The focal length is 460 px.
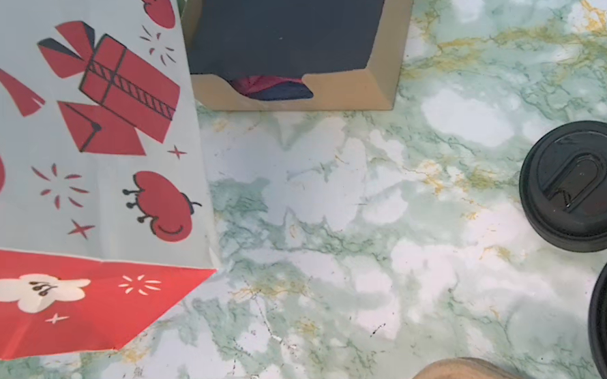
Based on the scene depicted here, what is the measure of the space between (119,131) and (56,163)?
36 mm

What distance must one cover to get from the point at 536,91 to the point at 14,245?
1.103 feet

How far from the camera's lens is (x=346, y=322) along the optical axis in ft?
1.158

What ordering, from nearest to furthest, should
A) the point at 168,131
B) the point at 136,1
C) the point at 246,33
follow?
the point at 168,131 < the point at 136,1 < the point at 246,33

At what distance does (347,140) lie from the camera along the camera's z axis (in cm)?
41.5

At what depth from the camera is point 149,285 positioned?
0.244m

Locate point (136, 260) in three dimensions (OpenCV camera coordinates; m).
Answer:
(-0.069, 0.031, 0.226)

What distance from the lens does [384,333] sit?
0.335 metres

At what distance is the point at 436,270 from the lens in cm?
33.2

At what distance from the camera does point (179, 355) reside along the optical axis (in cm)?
41.8

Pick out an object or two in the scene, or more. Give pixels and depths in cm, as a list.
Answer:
- cardboard box (298, 91): 42.2 cm

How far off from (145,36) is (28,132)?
101 millimetres

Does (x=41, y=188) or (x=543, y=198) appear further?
(x=543, y=198)

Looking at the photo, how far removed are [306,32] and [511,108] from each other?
18.3 centimetres

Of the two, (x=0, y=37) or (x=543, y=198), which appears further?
(x=543, y=198)

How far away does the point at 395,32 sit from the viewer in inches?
16.01

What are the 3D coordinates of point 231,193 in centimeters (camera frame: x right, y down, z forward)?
(-5.9, 0.5, 45.6)

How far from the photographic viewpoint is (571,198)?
276 mm
